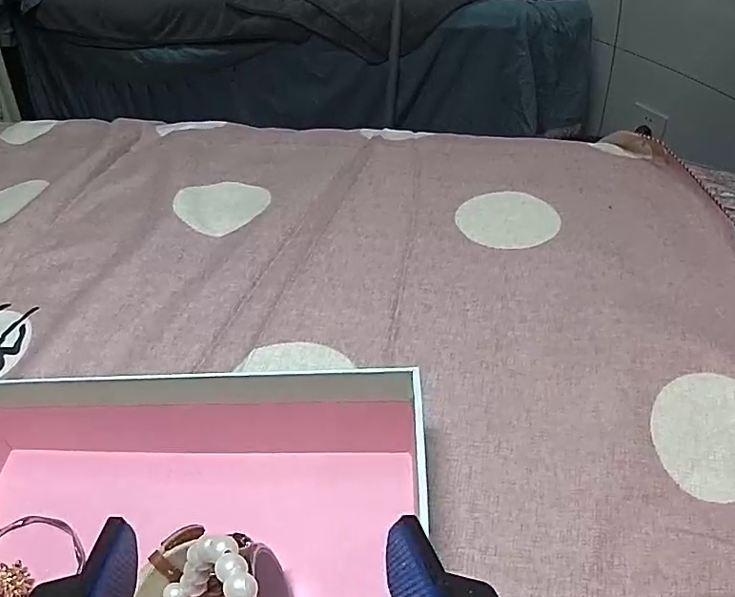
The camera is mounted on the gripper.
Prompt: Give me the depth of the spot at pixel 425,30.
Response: 0.790 m.

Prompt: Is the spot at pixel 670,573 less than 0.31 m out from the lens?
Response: Yes.

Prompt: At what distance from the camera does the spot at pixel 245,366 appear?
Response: 0.284 m.

